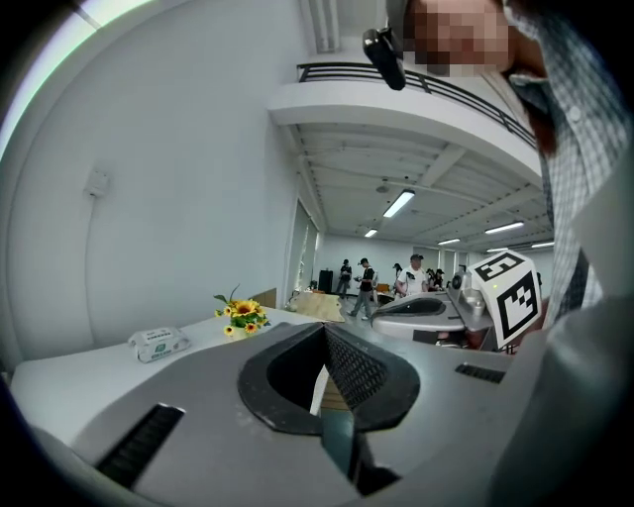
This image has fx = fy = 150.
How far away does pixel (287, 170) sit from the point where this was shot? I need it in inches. 69.4 inches.
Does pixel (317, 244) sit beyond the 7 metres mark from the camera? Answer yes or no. No.
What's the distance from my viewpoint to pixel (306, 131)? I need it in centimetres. 156.1 centimetres.
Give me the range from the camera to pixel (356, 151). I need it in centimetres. 179.1 centimetres.
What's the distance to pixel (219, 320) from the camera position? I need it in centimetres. 61.4 centimetres.
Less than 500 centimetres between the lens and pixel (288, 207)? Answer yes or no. Yes.
